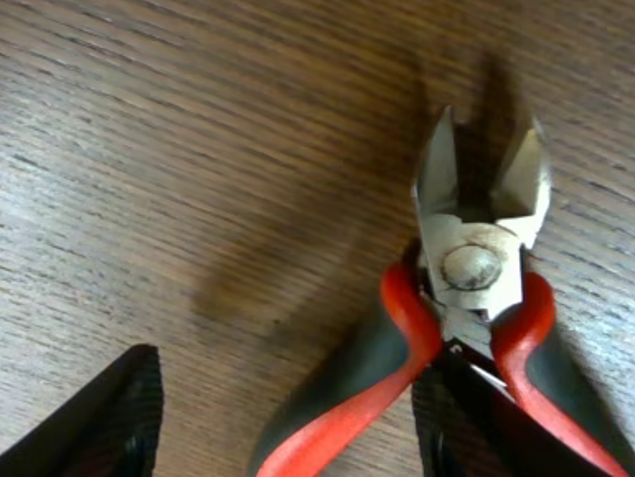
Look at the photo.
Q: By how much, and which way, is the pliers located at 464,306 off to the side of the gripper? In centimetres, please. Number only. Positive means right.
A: 2.6
